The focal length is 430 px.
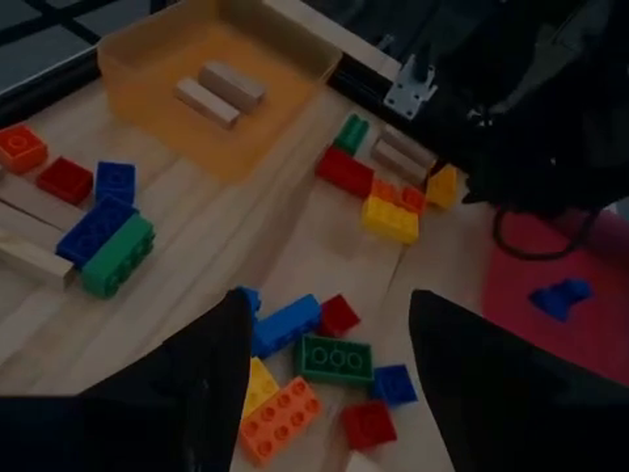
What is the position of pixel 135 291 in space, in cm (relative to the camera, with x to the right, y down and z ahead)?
(-14.6, 4.6, 33.9)

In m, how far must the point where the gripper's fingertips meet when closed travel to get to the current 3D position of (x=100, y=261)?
0.259

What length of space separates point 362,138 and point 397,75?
228 mm

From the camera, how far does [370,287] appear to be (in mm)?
438

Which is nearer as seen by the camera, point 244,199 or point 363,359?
point 363,359

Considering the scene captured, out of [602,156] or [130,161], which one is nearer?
[602,156]

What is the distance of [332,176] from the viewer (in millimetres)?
497

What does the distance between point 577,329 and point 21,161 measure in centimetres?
61.7

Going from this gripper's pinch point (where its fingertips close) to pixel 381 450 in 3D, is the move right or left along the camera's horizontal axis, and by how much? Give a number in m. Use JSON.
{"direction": "right", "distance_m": 0.050}

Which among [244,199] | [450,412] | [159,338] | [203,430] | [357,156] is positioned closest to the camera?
[203,430]

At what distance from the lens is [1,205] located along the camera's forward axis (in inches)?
12.60

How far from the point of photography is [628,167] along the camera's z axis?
331 mm

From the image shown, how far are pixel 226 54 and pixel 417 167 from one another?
0.298 meters

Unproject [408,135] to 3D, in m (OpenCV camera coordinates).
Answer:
(0.136, -0.146, 0.626)

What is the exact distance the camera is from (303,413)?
0.315 meters

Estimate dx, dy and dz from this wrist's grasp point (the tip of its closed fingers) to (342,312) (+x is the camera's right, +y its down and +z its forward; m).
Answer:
(0.019, 0.048, 0.269)

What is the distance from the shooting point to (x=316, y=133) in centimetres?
55.0

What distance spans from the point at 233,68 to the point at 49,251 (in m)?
0.318

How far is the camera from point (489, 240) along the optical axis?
560mm

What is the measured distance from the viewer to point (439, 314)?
3.61 inches

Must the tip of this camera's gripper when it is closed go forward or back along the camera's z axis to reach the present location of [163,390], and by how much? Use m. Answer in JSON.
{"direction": "back", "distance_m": 0.052}

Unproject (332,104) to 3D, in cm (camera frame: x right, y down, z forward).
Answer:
(2.4, -18.5, 60.0)

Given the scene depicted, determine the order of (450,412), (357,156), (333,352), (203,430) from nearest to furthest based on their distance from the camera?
1. (203,430)
2. (450,412)
3. (333,352)
4. (357,156)

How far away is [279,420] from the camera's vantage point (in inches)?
12.13

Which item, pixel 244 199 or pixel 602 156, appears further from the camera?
pixel 244 199

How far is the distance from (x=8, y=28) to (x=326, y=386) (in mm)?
1934

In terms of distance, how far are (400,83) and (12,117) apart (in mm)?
513
